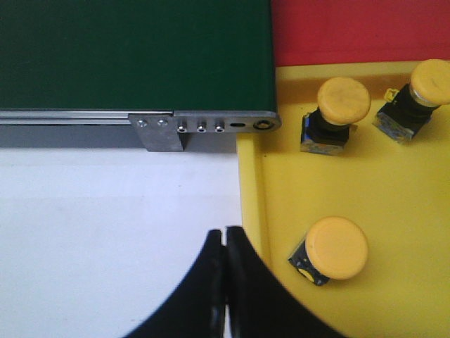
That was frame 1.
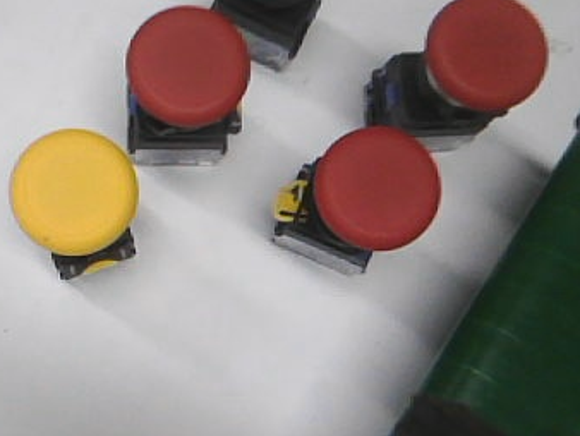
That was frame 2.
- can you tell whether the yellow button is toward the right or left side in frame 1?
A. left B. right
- B
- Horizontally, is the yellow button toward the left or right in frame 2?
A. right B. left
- B
